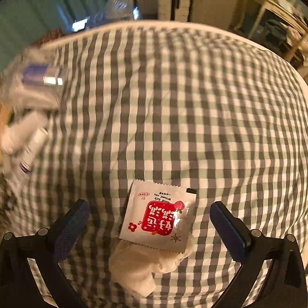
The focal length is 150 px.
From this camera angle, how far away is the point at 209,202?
0.474 feet

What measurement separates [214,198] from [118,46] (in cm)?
24.7

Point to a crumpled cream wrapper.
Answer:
(139,267)

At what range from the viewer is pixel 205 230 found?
0.460 ft

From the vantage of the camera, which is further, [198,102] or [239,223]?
[198,102]

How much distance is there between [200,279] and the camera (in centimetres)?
12.5

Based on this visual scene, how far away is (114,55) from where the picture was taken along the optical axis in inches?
6.84

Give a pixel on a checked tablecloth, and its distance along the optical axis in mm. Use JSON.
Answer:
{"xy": [186, 106], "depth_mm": 164}

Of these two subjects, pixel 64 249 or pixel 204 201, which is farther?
pixel 204 201

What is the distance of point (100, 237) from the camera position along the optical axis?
141 millimetres

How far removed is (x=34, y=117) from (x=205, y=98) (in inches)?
9.82

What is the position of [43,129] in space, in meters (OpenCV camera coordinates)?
(-0.160, -0.037, 0.166)

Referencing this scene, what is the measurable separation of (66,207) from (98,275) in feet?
0.328

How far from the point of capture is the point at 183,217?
13.5cm

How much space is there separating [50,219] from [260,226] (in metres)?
0.280

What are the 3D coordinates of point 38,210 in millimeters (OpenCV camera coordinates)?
(-163, 78, 148)

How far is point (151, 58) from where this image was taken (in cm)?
17.4

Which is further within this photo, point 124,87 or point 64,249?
point 124,87

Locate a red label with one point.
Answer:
[160,218]

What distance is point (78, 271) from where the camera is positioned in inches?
5.08
